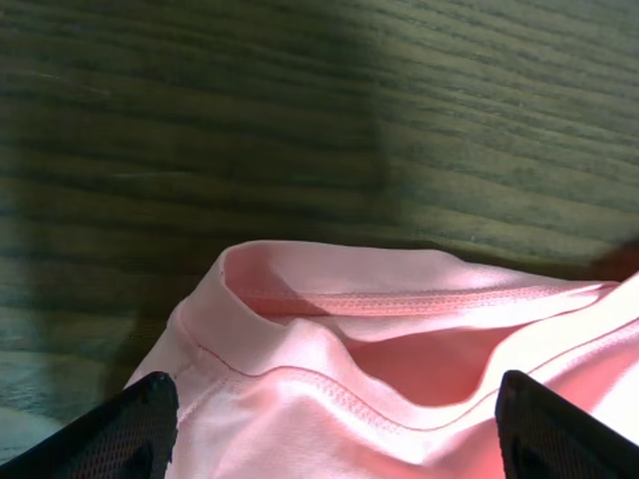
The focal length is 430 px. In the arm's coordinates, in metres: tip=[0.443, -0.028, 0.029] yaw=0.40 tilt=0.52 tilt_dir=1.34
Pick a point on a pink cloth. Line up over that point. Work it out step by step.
Pink cloth: at (336, 350)
Where the gripper would land: (297, 358)
Gap right in the image: about 0.012 m
Gap up in the image: about 0.002 m
Image right, in the arm's axes = (cos(yaw), sin(yaw)) = (cos(0.40), sin(0.40)) = (0.921, 0.389)
Image up, in the arm's axes = (-sin(yaw), cos(yaw)) = (-0.389, 0.921)
Move = gap right * image right + gap up * image up = 0.012 * (0.921, 0.389) + 0.002 * (-0.389, 0.921) = (0.010, 0.007) m
Target = tip + move = (0.443, -0.028) + (0.010, 0.007) = (0.453, -0.021) m
Distance to move = sqrt(0.010^2 + 0.007^2) = 0.012 m
Lined up already (within 0.02 m)? 0.012 < 0.02, so yes
